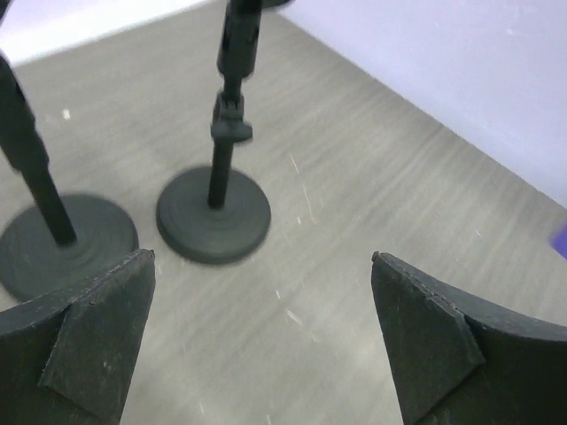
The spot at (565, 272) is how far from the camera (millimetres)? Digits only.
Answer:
444
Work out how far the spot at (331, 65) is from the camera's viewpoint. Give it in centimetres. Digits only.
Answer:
57.9
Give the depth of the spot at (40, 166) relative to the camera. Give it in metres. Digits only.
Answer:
0.230
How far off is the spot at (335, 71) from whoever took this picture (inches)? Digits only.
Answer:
22.5
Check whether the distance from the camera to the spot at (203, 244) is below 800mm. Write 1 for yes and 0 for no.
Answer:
1
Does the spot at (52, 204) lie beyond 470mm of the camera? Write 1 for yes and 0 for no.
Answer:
0
